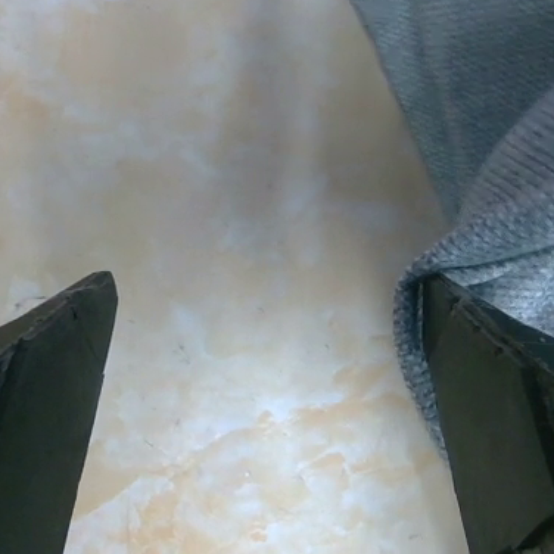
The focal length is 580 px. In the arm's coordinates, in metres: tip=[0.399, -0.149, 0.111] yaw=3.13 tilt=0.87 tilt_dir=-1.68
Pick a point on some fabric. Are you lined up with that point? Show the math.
Fabric: at (542, 6)
Spot straight below the gripper: (236, 259)
Offset right in the image ≈ 0.114 m
Offset up in the image ≈ 0.097 m
Image right, in the arm's axes = (cos(yaw), sin(yaw)) = (cos(3.13), sin(3.13)) = (-1.000, 0.012)
Image up, in the arm's axes = (-sin(yaw), cos(yaw)) = (-0.012, -1.000)
Move = offset right * image right + offset up * image up = 0.114 * (-1.000, 0.012) + 0.097 * (-0.012, -1.000) = (-0.115, -0.096) m
Target = tip + move = (0.399, -0.149) + (-0.115, -0.096) = (0.284, -0.245) m
Distance to move = sqrt((-0.115)^2 + (-0.096)^2) = 0.150 m
Lined up (within 0.02 m)? 0.150 >= 0.02, so no
